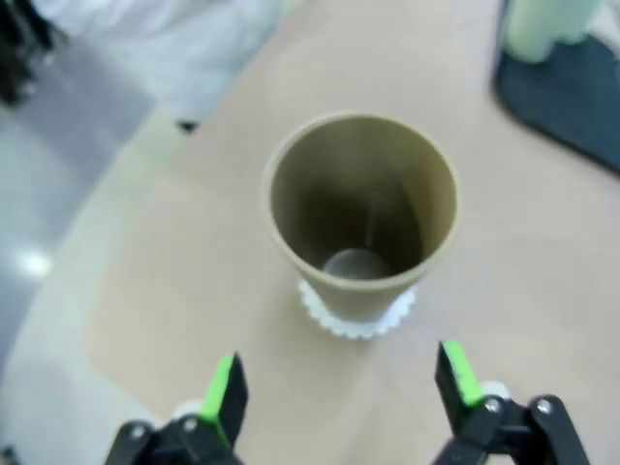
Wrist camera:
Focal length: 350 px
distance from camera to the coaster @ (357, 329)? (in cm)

27.8cm

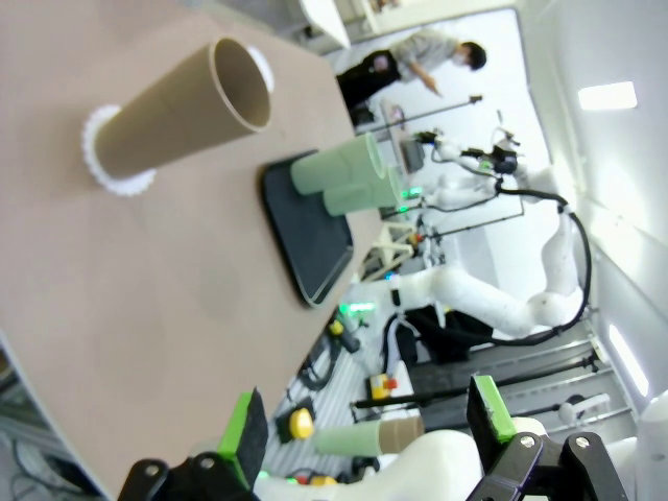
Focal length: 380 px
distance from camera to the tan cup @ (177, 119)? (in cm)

26.0cm

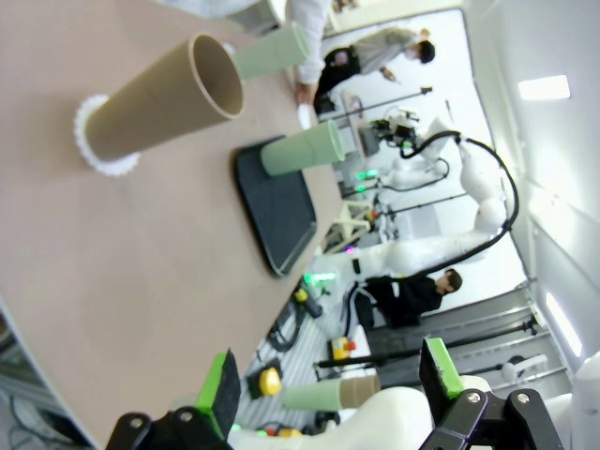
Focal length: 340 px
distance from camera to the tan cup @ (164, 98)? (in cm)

25.5cm

